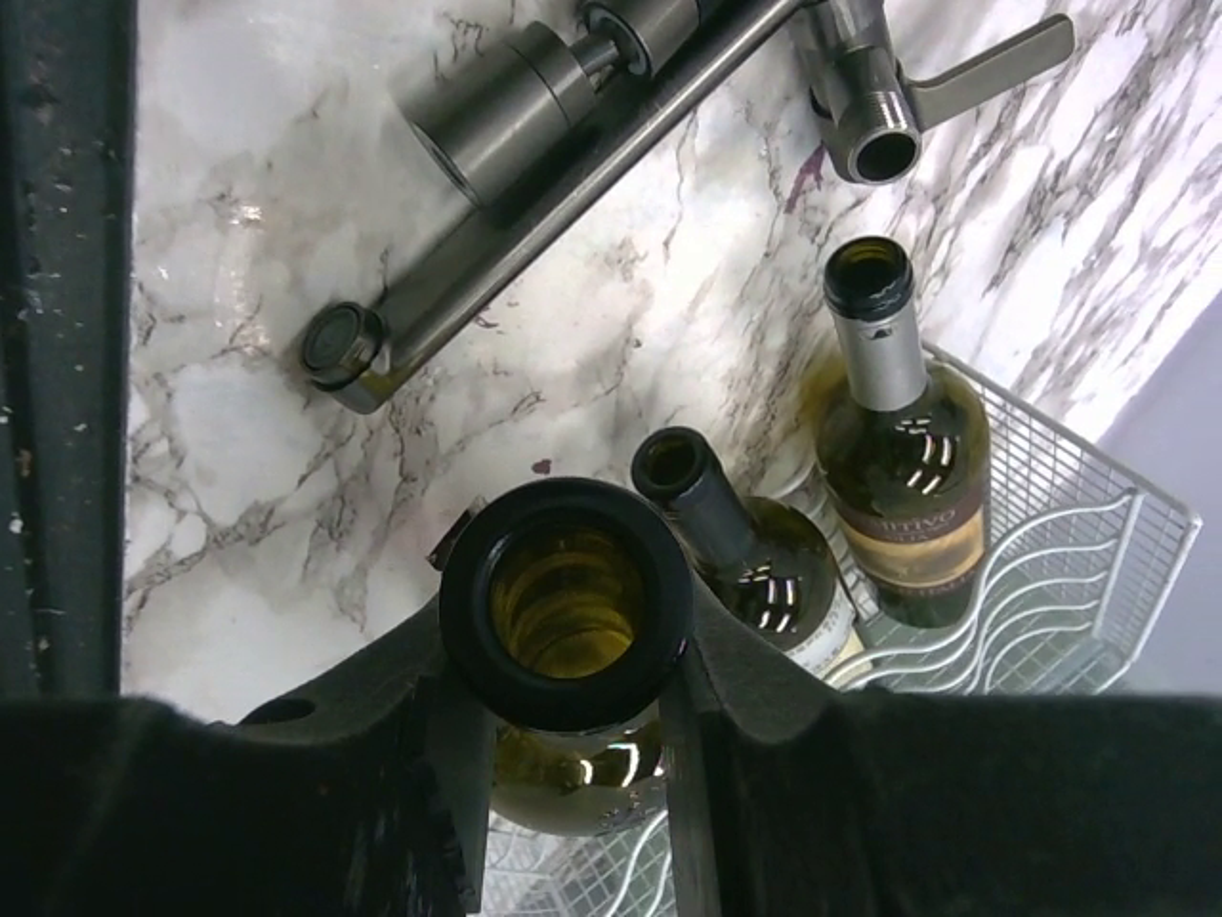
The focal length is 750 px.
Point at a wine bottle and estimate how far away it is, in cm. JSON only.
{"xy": [902, 438], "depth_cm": 30.4}
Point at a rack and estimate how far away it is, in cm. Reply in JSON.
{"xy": [1093, 543], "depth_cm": 33.2}
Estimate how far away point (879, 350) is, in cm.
26.4
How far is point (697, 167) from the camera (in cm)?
24.6
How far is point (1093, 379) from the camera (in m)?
0.545
